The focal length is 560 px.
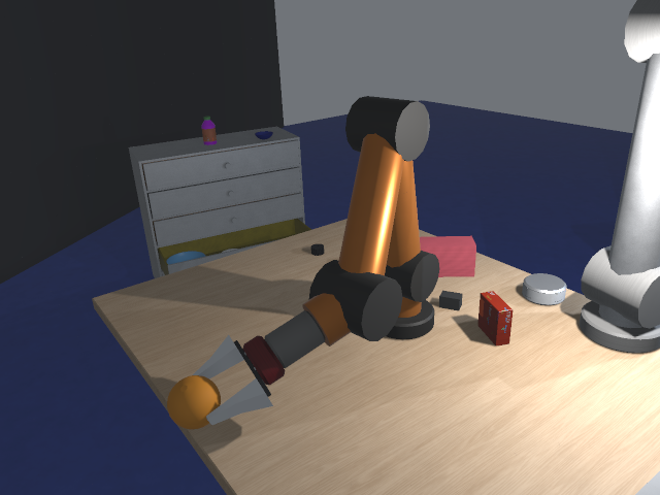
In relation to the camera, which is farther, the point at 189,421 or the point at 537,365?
the point at 537,365

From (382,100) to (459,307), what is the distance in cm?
47.1

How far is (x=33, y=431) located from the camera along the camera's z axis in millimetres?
1870

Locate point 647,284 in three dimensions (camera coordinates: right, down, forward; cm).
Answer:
(52.9, 6.1, 93.3)

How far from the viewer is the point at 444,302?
114.7 cm

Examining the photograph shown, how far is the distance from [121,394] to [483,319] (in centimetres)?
148.1

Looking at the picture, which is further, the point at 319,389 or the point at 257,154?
the point at 257,154

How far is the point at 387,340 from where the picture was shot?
1.05 metres

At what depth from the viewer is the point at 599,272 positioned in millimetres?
1004

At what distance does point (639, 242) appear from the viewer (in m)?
0.94

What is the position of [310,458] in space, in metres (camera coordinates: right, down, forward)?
(-0.027, 0.299, 0.794)

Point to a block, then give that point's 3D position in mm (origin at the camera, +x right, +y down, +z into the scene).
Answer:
(451,300), at (247, 108, 1139)

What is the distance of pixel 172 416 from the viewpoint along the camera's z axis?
733 mm

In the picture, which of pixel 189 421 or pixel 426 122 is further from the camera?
pixel 426 122

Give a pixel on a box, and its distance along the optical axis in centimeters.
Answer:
(495,318), 100.9 centimeters

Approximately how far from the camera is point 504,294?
3.922ft

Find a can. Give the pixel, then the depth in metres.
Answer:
[543, 289], 1.138 metres

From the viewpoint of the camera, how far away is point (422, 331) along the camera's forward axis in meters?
1.05

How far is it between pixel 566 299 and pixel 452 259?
25.1 cm

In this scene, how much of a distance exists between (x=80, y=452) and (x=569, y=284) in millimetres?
2157
